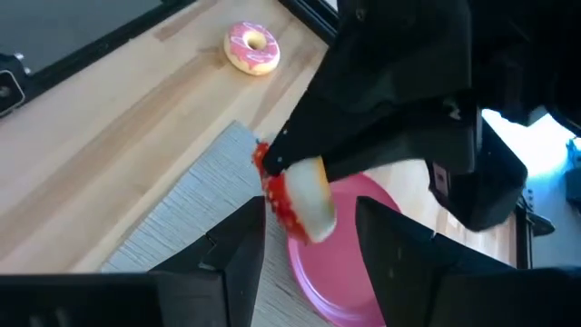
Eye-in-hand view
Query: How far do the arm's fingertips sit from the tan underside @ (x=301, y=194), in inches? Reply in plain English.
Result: Straight-line range from the fingertips to the tan underside @ (x=301, y=194): 0.6 inches.
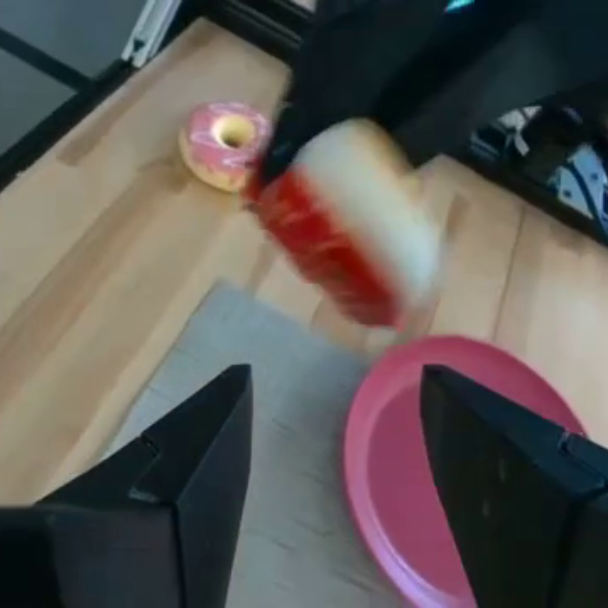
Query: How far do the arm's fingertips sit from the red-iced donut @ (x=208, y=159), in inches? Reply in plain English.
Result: Straight-line range from the fingertips to the red-iced donut @ (x=208, y=159): 13.5 inches.
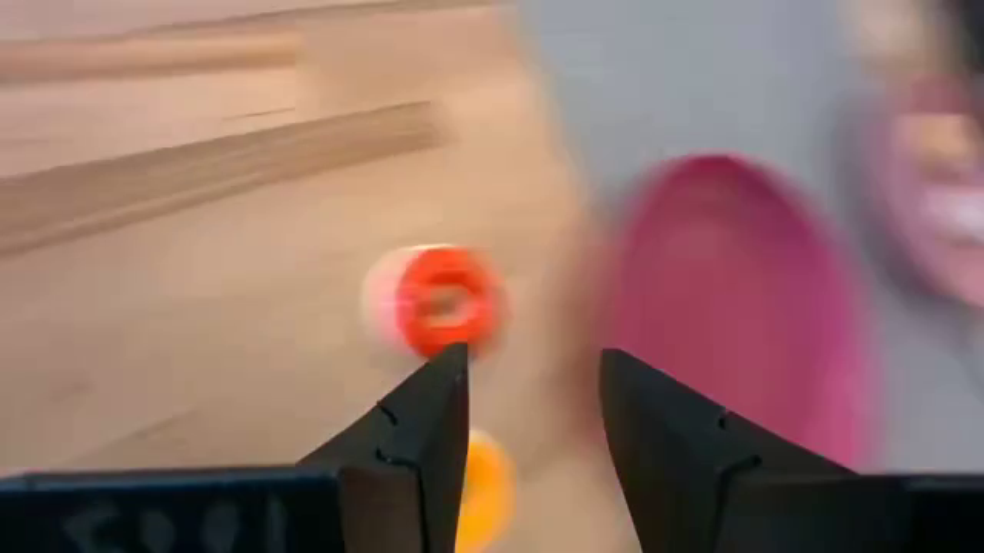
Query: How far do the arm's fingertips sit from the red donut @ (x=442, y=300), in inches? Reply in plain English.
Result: Straight-line range from the fingertips to the red donut @ (x=442, y=300): 3.9 inches.
